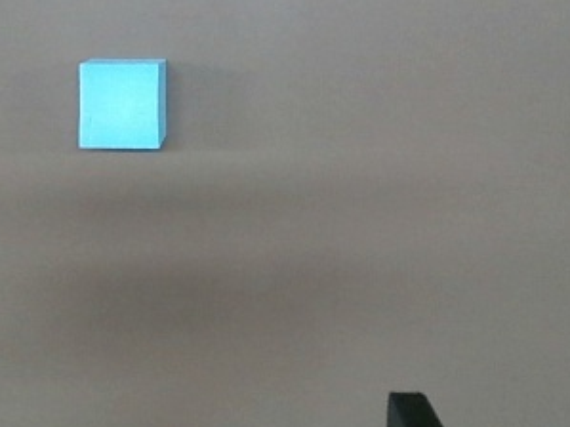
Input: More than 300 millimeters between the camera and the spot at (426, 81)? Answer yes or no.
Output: Yes.
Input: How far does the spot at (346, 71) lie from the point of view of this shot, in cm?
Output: 58.9 centimeters.
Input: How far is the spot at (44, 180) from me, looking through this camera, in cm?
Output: 59.1 centimeters.
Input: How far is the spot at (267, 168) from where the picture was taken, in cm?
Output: 60.6 centimeters.
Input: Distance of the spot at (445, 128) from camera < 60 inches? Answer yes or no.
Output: Yes.
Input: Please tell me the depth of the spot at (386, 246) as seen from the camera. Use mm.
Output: 633 millimeters.
